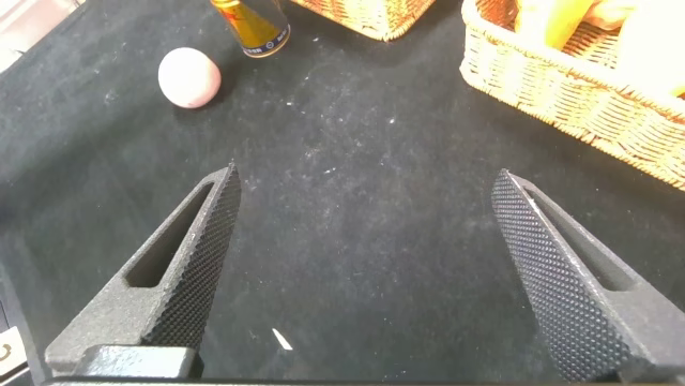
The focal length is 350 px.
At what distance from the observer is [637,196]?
24.2 centimetres

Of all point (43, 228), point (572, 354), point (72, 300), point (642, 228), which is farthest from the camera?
point (43, 228)

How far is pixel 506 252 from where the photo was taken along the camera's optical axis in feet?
0.827

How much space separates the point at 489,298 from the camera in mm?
244

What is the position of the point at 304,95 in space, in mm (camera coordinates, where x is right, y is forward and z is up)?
(-38, 373, 108)

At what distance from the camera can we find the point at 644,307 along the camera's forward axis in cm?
7.7

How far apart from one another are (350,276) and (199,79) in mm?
278

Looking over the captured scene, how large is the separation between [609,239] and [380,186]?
0.169m

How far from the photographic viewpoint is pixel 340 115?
34.9 cm

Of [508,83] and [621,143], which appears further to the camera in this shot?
[508,83]

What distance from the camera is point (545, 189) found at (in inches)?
10.31

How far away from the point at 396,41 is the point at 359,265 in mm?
240

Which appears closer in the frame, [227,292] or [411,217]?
[411,217]

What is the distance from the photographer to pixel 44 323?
354mm

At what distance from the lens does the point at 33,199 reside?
1.436ft

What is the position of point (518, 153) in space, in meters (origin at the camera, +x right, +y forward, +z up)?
(0.144, 0.279, 0.034)

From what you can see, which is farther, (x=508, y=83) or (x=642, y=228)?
(x=508, y=83)

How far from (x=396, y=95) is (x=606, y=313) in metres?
0.290

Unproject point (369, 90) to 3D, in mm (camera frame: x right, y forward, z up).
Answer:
(30, 351, 107)

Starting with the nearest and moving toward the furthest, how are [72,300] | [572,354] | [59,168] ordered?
[572,354]
[72,300]
[59,168]

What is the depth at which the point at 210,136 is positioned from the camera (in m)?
0.390

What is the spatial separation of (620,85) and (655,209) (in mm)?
92

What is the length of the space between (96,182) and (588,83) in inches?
19.58
